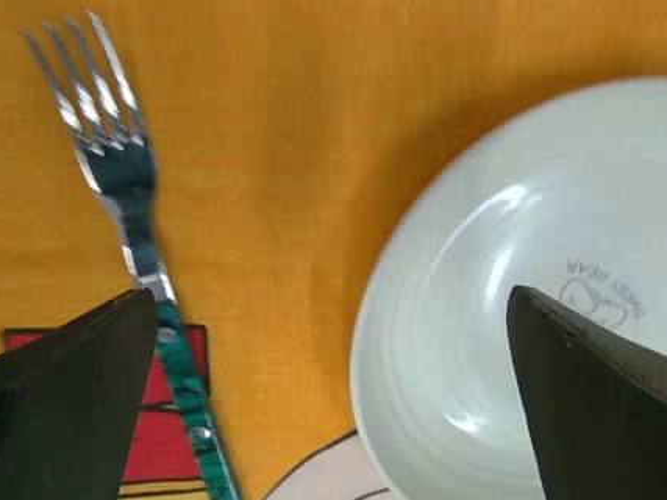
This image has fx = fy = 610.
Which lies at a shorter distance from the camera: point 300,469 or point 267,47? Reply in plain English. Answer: Point 267,47 is nearer.
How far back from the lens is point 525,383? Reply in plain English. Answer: 0.138 m.
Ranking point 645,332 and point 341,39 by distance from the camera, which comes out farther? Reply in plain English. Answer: I think point 645,332.
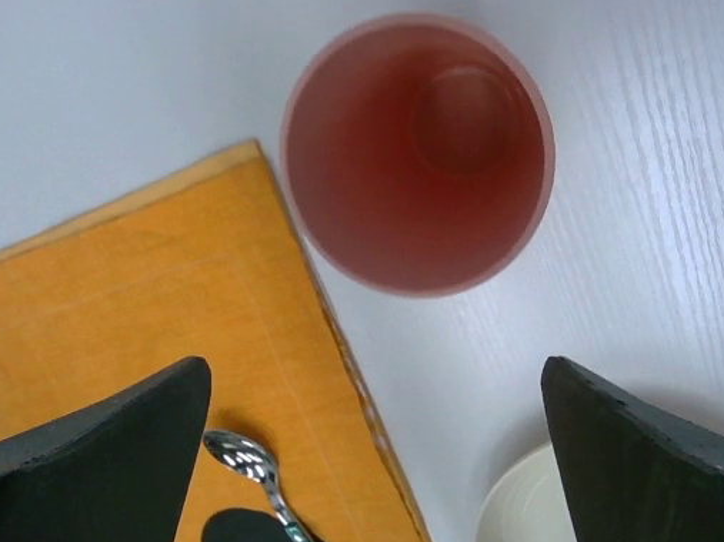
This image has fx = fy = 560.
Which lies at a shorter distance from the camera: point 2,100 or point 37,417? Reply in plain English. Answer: Point 2,100 is nearer.
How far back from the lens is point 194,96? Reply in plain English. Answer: 0.324 m.
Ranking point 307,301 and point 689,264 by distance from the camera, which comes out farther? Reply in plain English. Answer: I think point 307,301.
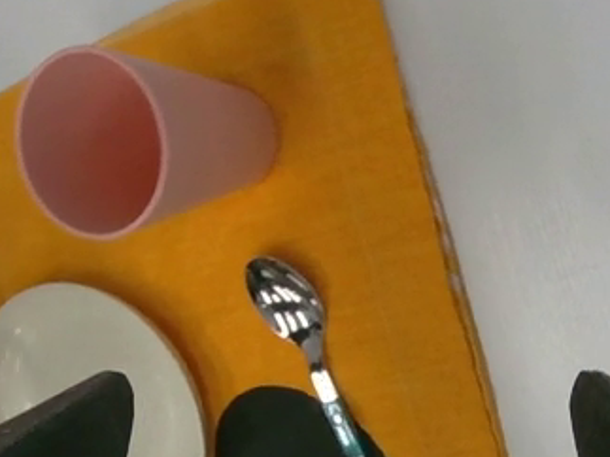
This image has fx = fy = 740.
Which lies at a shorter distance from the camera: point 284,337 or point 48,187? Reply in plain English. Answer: Point 48,187 is nearer.
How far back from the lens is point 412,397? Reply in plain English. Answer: 0.429 m.
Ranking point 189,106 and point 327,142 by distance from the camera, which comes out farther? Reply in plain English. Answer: I think point 327,142.
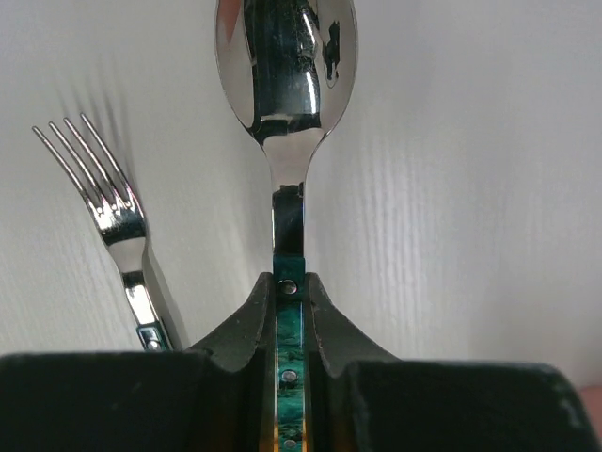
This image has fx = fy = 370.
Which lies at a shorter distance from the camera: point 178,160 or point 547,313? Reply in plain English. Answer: Point 178,160 is nearer.
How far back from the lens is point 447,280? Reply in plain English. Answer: 0.187 m.
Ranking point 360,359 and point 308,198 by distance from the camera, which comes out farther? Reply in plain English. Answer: I think point 308,198.
